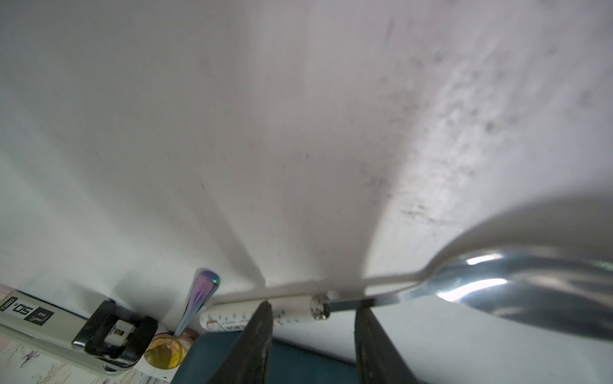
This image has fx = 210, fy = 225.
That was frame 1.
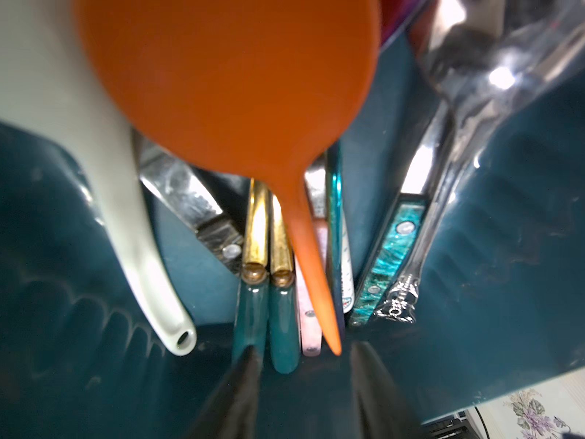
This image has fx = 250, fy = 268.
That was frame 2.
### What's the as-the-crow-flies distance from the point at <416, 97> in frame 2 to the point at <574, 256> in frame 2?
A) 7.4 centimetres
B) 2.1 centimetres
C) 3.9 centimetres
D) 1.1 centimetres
A

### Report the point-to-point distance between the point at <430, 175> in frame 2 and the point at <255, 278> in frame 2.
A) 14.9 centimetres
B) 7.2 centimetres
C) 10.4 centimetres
B

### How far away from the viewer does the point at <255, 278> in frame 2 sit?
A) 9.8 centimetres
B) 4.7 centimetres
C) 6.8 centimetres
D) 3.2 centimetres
A

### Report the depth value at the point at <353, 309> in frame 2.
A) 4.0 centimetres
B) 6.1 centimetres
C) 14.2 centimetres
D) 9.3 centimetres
C

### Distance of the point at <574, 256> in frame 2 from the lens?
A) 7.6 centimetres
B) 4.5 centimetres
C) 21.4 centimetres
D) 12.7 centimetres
A

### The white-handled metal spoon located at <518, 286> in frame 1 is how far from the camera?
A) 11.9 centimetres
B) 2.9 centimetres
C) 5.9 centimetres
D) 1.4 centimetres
C

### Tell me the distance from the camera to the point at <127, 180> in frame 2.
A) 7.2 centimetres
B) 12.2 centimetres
A

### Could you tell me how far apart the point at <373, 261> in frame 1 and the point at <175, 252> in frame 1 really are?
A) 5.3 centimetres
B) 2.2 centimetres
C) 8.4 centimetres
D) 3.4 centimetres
C

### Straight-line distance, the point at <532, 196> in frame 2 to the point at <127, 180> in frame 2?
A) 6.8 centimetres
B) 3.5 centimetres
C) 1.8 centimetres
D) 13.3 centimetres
D

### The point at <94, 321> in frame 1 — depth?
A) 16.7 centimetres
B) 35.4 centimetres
A

